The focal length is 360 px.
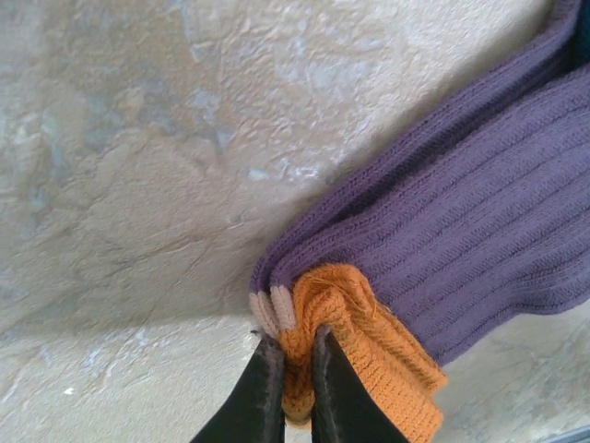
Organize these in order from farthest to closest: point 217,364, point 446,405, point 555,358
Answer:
point 555,358, point 446,405, point 217,364

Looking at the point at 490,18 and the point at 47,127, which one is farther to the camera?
the point at 490,18

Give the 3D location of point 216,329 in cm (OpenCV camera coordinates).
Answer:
(-2.2, 3.2, 10.5)

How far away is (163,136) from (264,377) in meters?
0.053

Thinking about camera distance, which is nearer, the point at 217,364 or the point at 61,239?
the point at 61,239

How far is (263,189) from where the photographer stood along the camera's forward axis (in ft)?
0.295

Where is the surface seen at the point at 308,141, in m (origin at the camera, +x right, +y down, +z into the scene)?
(0.004, -0.019, 0.089)

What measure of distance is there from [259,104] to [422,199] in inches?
2.07

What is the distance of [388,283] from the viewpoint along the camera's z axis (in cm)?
10.9

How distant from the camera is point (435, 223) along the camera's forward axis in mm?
106

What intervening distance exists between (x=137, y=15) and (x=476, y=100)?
84 mm

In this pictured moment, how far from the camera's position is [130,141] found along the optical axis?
0.245 ft

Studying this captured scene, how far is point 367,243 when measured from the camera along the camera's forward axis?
10.0cm

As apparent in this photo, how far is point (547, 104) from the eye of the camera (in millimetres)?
100

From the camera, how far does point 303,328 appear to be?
0.088 metres

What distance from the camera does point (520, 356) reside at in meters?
0.181

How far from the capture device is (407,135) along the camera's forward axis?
3.73 inches

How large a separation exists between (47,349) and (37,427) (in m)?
0.028

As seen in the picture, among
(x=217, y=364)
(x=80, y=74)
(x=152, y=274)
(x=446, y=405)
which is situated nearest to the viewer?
(x=80, y=74)

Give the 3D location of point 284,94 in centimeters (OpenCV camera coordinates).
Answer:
(-0.2, -2.8, 8.1)

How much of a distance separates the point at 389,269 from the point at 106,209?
0.254 ft

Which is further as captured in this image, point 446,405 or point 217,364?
point 446,405
